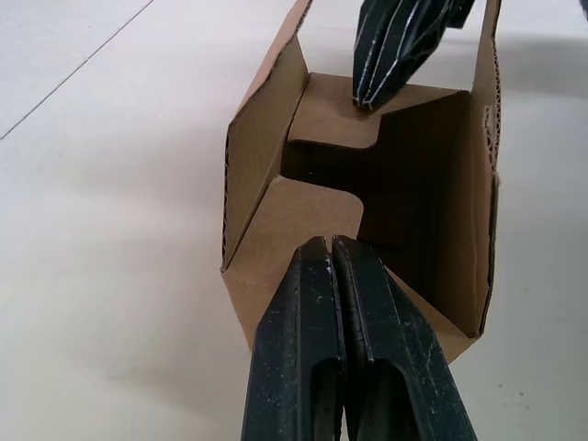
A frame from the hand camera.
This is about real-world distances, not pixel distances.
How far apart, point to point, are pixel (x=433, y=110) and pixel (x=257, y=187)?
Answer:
about 2.8 inches
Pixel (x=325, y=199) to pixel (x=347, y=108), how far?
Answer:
about 1.6 inches
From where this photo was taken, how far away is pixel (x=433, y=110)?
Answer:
about 5.3 inches
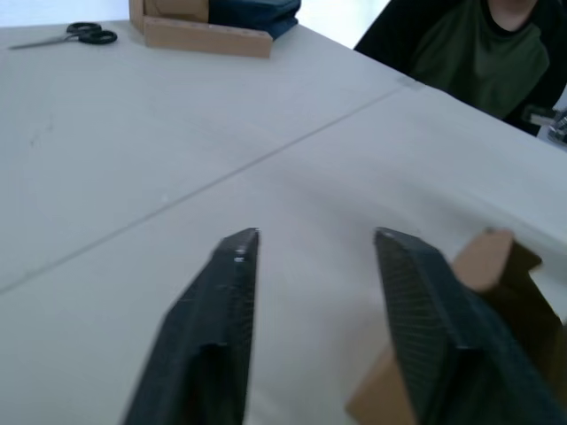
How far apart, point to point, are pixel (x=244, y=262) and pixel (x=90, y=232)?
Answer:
about 8.8 inches
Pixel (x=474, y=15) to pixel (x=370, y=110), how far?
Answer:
about 21.0 inches
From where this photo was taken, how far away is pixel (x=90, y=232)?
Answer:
about 10.0 inches
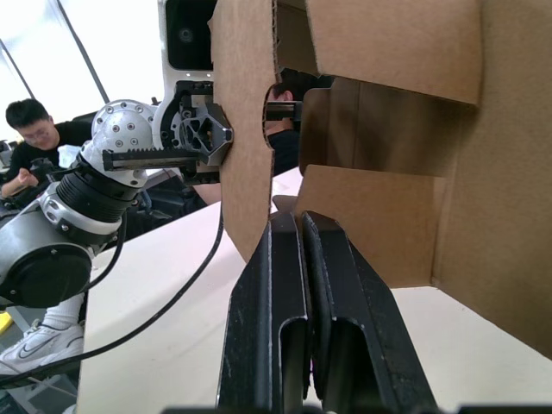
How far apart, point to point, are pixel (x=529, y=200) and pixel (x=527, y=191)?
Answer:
about 0.1 inches
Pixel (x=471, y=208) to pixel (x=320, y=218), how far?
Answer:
about 2.0 inches
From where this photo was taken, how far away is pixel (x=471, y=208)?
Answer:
about 4.1 inches
